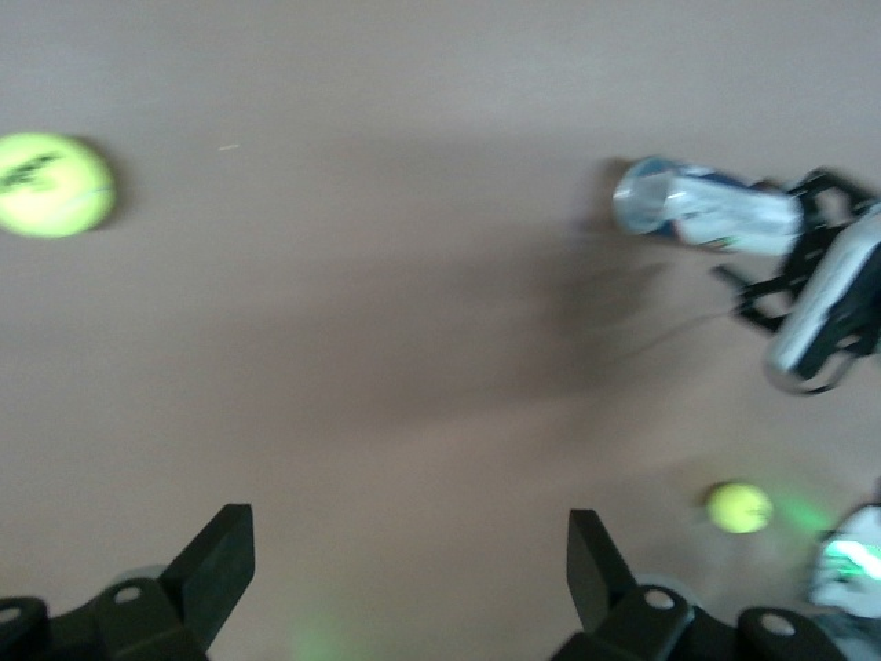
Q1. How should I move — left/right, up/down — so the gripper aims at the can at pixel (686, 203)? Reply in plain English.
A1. Needs 215 mm right and 150 mm up to point at the can at pixel (686, 203).

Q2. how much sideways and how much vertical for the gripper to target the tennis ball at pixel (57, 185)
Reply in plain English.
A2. Adjust 238 mm left and 143 mm up.

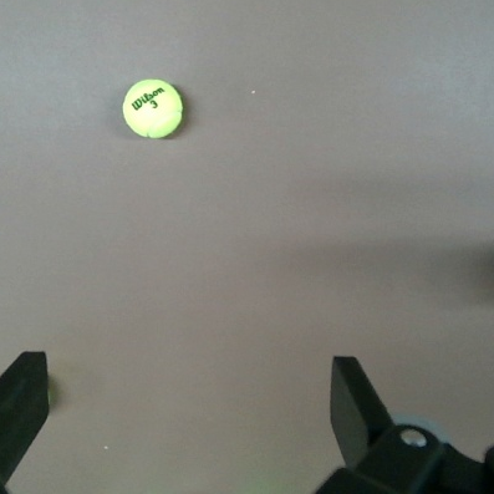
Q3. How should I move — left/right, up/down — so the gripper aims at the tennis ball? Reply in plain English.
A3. Needs 64 mm left and 136 mm up to point at the tennis ball.

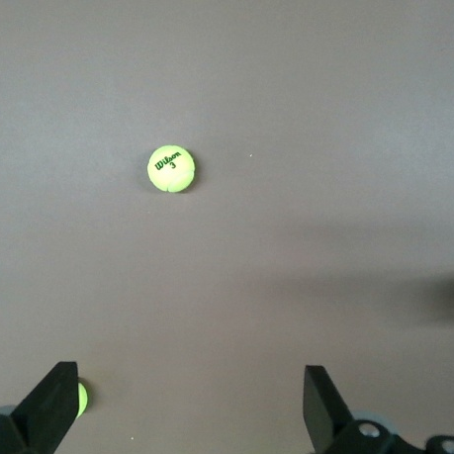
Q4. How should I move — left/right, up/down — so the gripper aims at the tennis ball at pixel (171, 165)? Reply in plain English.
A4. Needs 52 mm left and 135 mm up to point at the tennis ball at pixel (171, 165).

